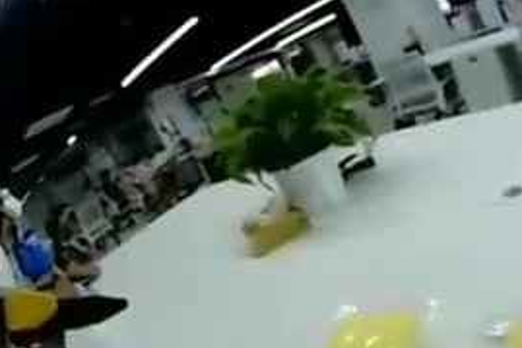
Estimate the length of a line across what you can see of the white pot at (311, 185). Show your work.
Real size ≈ 12.9 cm
Opposite edges: (288, 200), (340, 174)
Size in the image = √((340 - 288)² + (200 - 174)²) = 58 px
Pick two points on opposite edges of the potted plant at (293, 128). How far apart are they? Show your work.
Real size ≈ 25.9 cm
Opposite edges: (272, 175), (321, 69)
Size in the image = √((321 - 272)² + (175 - 69)²) = 117 px
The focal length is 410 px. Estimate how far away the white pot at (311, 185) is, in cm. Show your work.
Distance = focal length · real size / size in the image = 410 · 12.9 / 58 = 91.2 cm
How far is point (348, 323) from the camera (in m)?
0.434
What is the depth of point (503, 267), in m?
0.438
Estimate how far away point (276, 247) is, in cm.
85.4
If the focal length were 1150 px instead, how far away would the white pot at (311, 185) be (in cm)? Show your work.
Distance = focal length · real size / size in the image = 1150 · 12.9 / 58 = 255.8 cm
